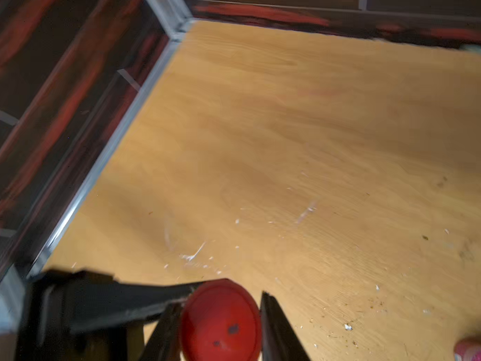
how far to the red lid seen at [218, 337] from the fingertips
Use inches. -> Roughly 0.4 inches
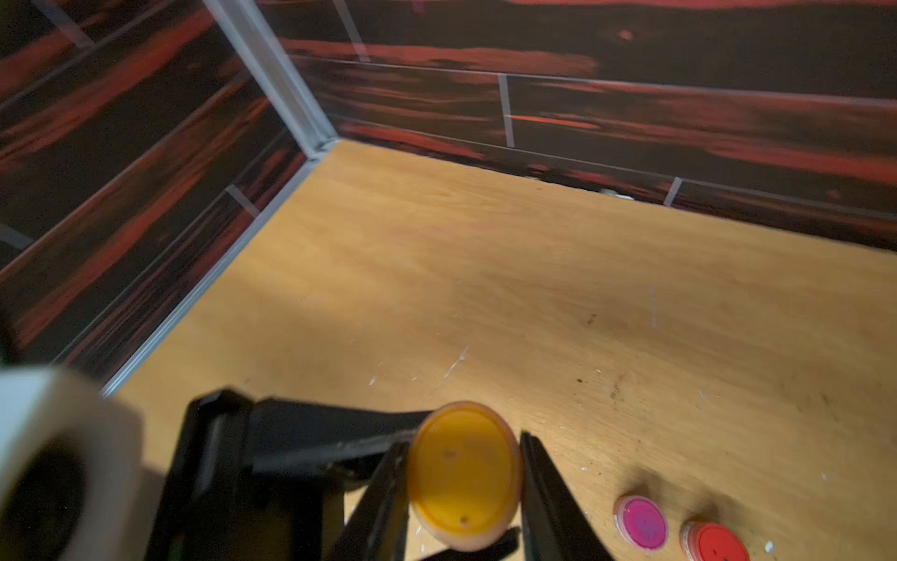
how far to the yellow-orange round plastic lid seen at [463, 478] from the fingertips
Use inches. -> Roughly 0.4 inches
